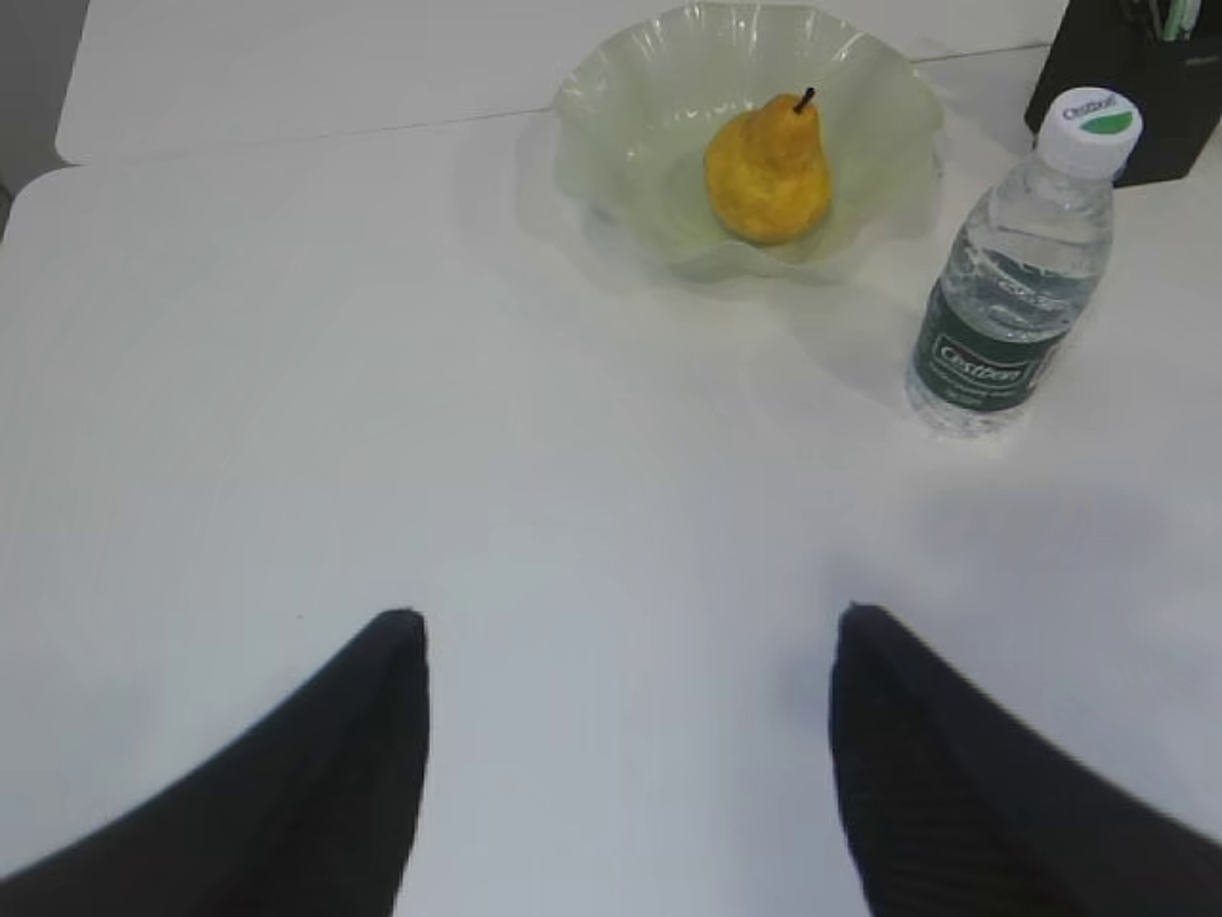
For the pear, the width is 6.5 centimetres.
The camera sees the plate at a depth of 57.4 centimetres.
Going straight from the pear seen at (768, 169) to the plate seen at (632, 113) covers 11.8 centimetres.
